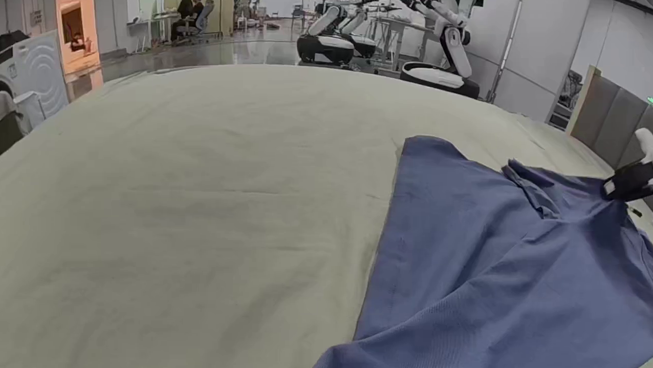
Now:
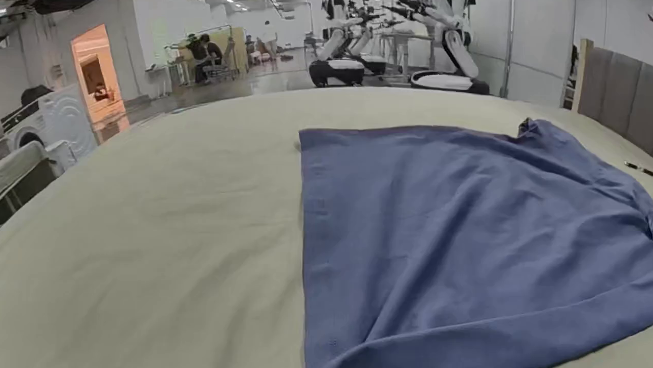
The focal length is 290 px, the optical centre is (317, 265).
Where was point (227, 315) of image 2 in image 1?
out of view
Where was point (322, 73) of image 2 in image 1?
[310, 48]
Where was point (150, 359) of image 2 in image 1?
out of view
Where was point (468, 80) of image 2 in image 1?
[459, 79]
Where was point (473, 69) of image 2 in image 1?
[467, 69]
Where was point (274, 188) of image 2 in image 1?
[290, 198]
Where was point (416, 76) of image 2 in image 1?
[408, 66]
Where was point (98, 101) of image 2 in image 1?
[73, 52]
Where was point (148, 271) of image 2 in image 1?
[142, 306]
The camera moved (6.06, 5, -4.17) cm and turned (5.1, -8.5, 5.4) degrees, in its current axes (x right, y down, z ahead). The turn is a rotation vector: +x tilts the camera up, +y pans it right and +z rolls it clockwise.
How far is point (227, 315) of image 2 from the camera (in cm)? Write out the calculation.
In image 1: out of view, so can't triangulate
Depth ≈ 19.4 cm
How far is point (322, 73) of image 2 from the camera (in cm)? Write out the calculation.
In image 1: (310, 48)
Lens distortion: too large to triangulate
Depth ≈ 319.3 cm
